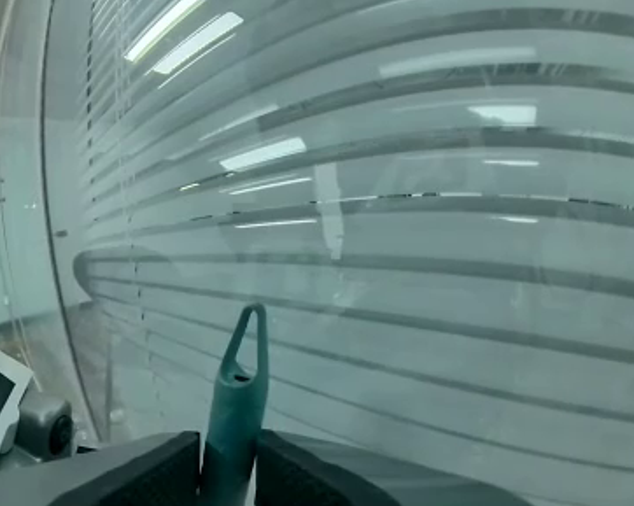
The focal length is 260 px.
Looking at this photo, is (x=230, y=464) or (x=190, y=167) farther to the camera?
(x=190, y=167)

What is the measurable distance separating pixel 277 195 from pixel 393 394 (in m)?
0.11

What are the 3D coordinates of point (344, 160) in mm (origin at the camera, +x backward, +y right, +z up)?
(-116, 12, 39)

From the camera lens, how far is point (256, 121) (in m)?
0.13

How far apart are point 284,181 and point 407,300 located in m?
0.08

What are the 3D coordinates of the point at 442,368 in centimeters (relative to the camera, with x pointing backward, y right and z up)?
(-10.2, 5.2, -4.4)

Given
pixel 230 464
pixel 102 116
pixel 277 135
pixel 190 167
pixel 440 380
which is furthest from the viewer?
pixel 102 116

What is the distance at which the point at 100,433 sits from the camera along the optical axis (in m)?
0.27

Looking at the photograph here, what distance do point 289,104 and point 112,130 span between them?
19.6 cm

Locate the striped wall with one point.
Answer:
[514, 210]

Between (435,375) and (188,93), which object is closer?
(435,375)

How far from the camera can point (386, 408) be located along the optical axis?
4.40 inches

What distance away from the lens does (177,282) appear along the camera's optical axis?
173 millimetres

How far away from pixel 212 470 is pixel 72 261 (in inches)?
14.07

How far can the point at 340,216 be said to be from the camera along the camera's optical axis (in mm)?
119

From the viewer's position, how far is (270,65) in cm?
12.4

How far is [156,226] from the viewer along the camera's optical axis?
0.18 m

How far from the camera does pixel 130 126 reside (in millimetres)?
183
